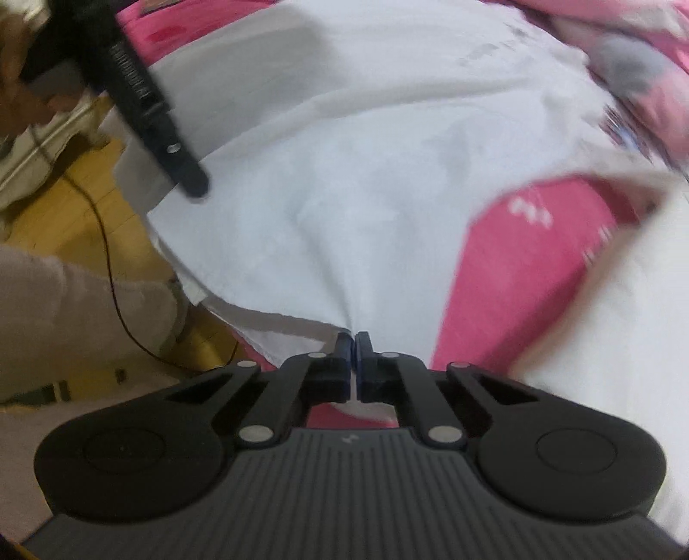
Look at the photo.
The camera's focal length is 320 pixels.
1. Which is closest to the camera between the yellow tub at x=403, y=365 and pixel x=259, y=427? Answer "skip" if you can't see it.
skip
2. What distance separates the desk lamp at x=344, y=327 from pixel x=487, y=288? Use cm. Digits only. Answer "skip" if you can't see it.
skip
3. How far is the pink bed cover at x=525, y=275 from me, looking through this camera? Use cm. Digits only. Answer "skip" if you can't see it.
21.8
